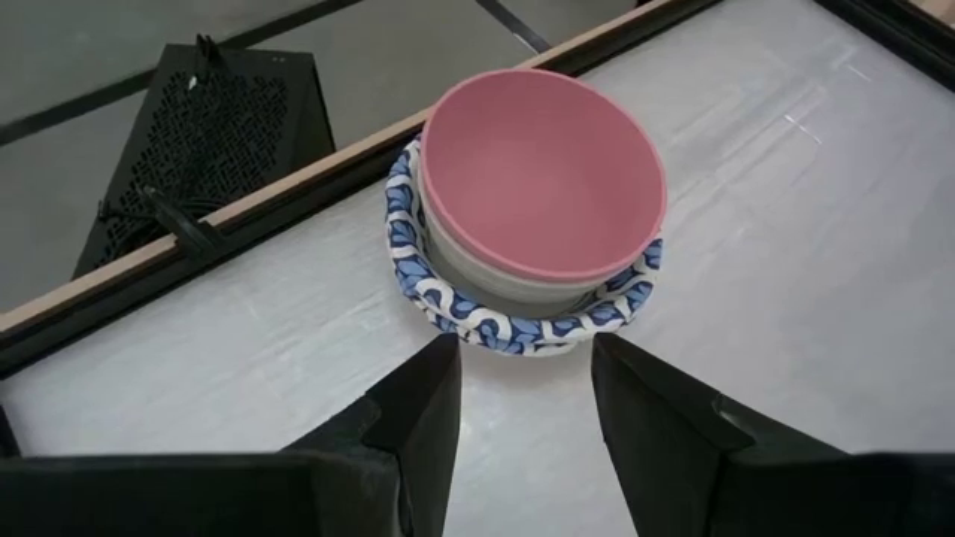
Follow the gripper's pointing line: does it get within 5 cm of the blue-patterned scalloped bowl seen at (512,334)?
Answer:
No.
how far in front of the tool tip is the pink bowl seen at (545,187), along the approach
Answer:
About 21.9 cm, forward only.
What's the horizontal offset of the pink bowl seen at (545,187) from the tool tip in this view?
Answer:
Best guess: 3.0 cm to the right.
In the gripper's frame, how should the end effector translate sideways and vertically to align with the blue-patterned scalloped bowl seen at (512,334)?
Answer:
It's 0.6 cm to the right and 7.3 cm down in the gripper's frame.
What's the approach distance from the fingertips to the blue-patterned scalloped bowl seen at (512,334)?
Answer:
15.0 cm ahead.
